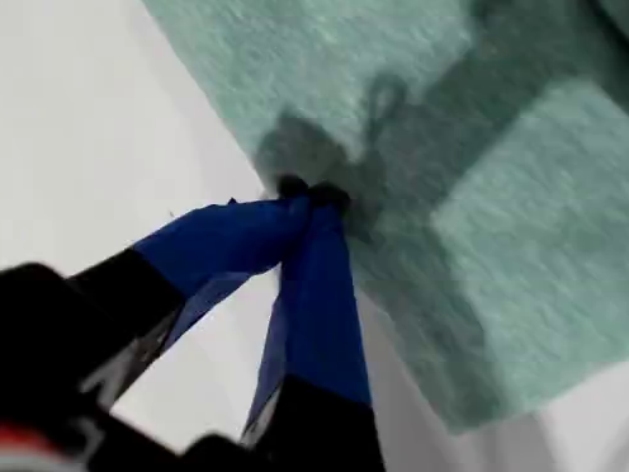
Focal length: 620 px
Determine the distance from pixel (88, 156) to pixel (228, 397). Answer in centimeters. Pixel (88, 156) and pixel (228, 397) are 10.0 centimetres apart.
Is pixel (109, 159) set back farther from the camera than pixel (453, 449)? yes
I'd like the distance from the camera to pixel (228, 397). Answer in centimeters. Along the camera's viewing axis, pixel (228, 397) is 20.8 centimetres out.
